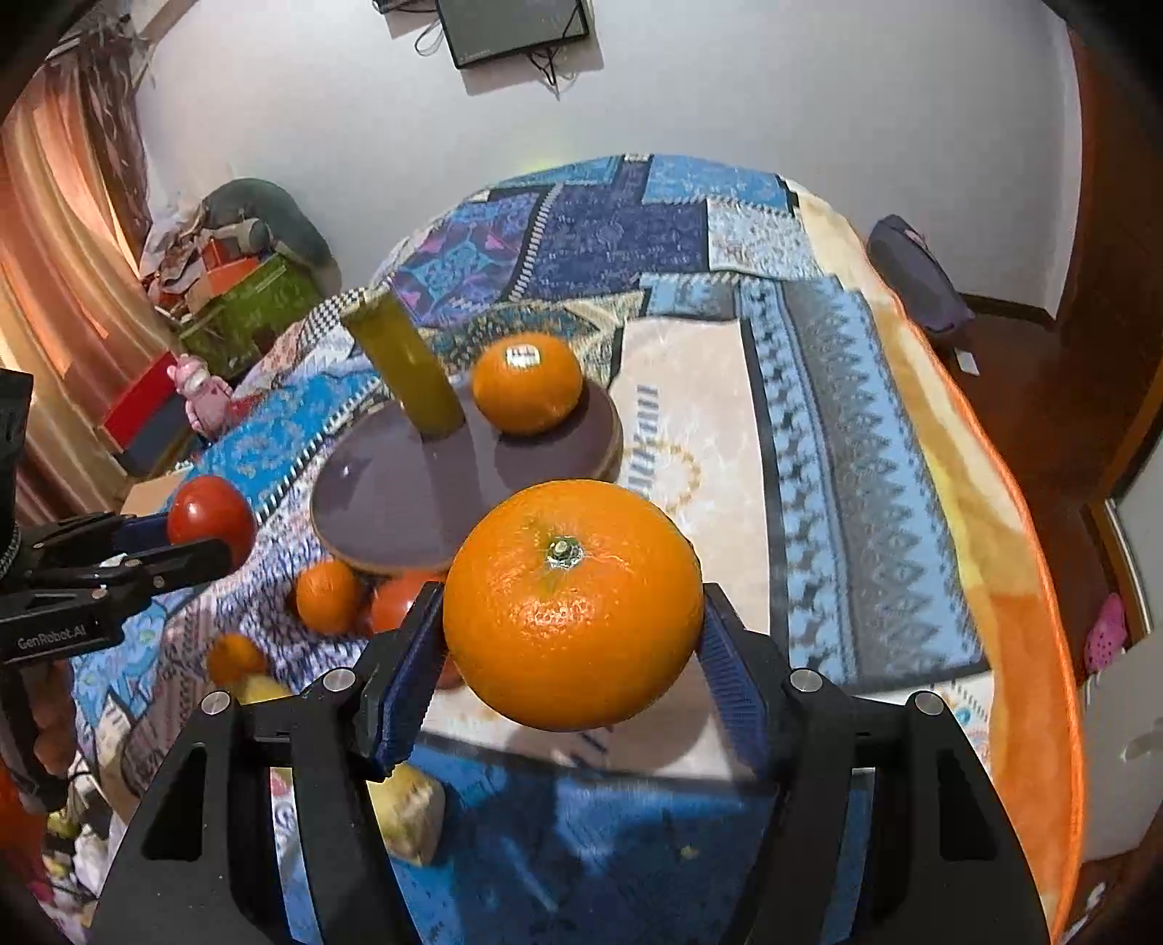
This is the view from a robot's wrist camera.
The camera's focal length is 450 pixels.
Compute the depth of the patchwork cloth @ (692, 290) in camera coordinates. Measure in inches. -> Estimated at 15.1 inches.
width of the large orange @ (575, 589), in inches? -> Looks like 2.3 inches.
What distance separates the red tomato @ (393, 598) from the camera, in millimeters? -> 164 millimeters, roughly.
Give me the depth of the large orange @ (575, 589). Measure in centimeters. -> It's 8.9 centimeters away.
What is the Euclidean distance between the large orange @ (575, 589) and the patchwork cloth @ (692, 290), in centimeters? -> Around 37.5 centimeters, point to point.
